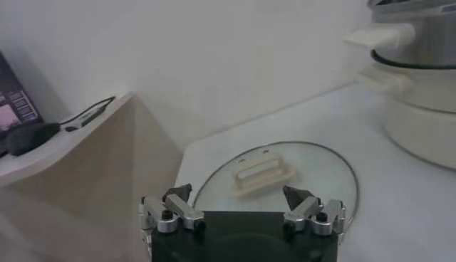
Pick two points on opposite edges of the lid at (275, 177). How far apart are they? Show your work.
Real size ≈ 27.3 cm
Edges: (215, 172), (358, 186)
Size in the image = √((358 − 215)² + (186 − 172)²) = 144 px
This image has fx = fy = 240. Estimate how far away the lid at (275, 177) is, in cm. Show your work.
Depth = focal length × real size ÷ size in the image = 240 × 27.3 ÷ 144 = 45.5 cm
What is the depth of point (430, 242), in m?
0.25
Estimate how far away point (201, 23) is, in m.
0.57
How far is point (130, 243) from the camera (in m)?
0.91
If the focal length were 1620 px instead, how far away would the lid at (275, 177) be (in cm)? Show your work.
Depth = focal length × real size ÷ size in the image = 1620 × 27.3 ÷ 144 = 307.1 cm
